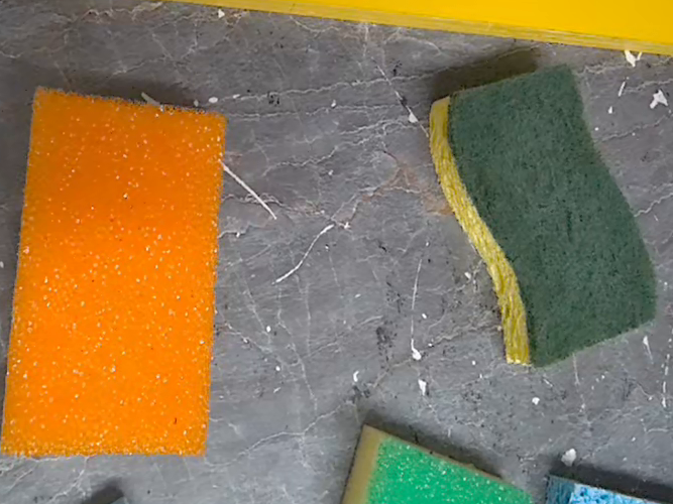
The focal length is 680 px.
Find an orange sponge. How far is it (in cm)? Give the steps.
Pixel: (110, 355)
Endpoints: (18, 271), (213, 286)
Size in the image = sqrt((213 - 18)^2 + (286 - 271)^2) = 196 px
Real size: about 6.7 cm
Distance = focal length * real size / size in the image = 680 * 6.7 / 196 = 23.2 cm
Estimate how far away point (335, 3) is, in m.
0.282
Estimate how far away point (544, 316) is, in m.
0.273
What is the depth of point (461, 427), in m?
0.282
